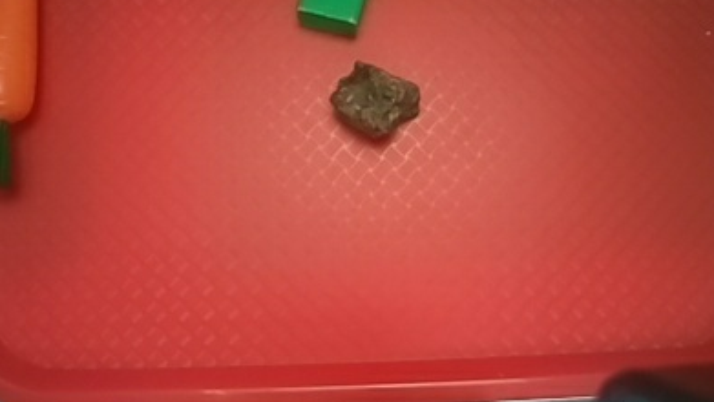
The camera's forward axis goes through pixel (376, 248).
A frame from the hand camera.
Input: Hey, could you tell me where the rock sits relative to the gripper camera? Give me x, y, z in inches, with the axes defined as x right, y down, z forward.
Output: (0.0, -2.5, 10.3)
